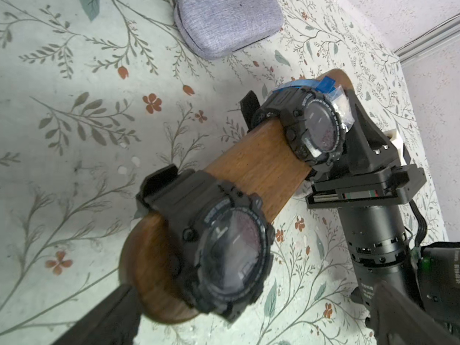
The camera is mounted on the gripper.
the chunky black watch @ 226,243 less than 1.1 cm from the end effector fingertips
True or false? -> False.
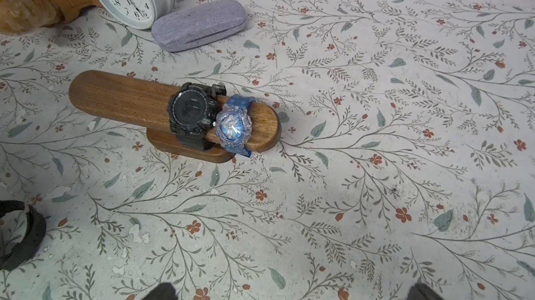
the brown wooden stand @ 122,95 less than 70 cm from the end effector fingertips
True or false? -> True.
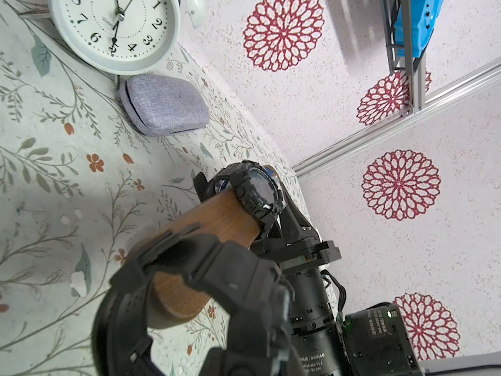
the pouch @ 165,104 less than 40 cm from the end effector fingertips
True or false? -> True.
